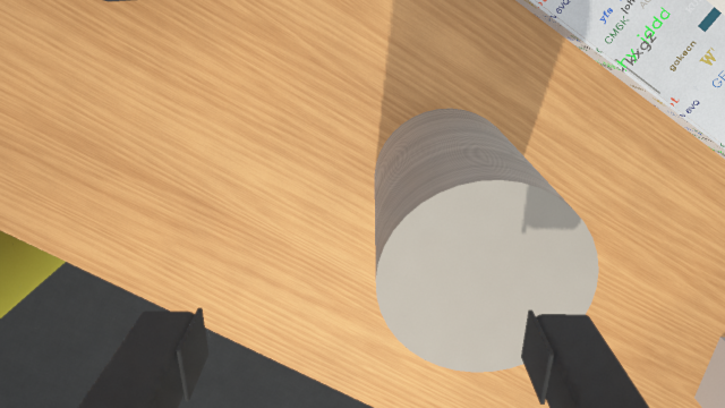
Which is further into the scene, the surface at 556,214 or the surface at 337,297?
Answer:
the surface at 337,297
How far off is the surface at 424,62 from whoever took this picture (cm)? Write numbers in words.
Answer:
twenty centimetres
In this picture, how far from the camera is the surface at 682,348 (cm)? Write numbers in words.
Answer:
twenty-five centimetres
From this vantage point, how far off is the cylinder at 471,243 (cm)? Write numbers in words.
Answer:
fourteen centimetres
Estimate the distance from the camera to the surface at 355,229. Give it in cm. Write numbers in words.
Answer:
twenty-three centimetres
